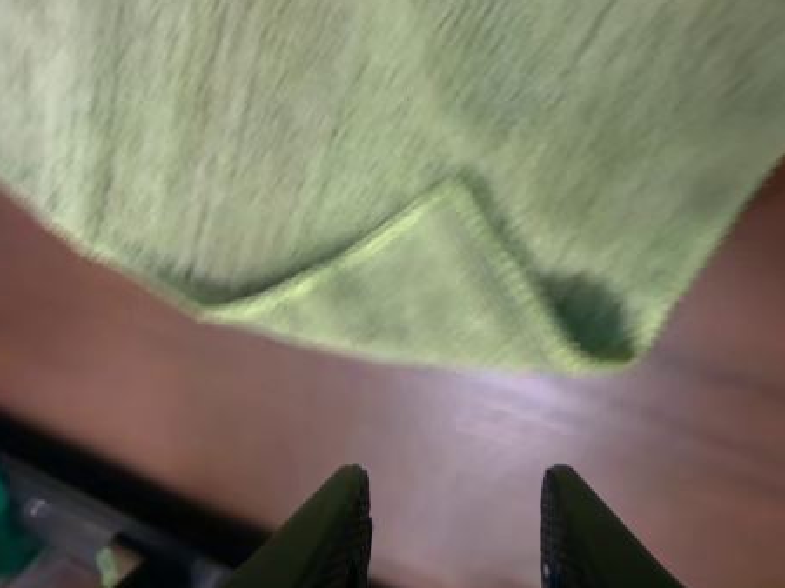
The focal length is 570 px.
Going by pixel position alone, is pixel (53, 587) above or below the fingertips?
below
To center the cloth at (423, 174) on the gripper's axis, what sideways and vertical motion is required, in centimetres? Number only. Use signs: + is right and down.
(-0.8, -3.9)
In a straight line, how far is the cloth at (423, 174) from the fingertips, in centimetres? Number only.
8.7
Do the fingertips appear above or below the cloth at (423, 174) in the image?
below
